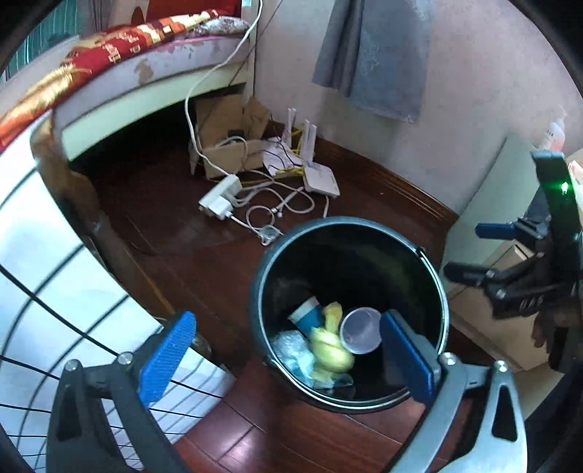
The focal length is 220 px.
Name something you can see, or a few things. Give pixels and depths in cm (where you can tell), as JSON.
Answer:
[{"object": "bed", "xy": [120, 75]}, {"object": "grey cloth", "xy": [378, 54]}, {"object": "blue paper cup", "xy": [308, 315], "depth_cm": 40.0}, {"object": "white power strip", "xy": [219, 197], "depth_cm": 57.5}, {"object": "black bin", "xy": [350, 232], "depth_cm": 30.3}, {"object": "black grid", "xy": [55, 291]}]

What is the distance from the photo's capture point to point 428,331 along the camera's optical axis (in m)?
0.231

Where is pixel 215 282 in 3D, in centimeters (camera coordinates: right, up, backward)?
(-15.8, -7.9, -49.1)

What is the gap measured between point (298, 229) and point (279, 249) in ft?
0.130

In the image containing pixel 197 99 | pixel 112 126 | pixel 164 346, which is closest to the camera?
pixel 164 346

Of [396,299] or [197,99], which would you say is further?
[197,99]

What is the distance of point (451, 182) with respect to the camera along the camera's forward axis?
55.3 cm

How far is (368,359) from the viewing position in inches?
13.87

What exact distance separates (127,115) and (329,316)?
733 mm

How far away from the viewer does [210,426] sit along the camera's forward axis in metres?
0.304

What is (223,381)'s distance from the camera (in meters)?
0.242

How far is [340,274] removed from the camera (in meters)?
0.381

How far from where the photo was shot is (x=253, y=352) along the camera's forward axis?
0.406 metres

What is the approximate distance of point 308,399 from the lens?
0.163 metres

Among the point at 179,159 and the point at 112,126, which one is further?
the point at 179,159

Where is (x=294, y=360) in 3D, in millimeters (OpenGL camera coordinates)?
(17, -194, -351)

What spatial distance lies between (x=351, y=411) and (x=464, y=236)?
22.89 inches

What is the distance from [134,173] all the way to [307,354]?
89.6 cm
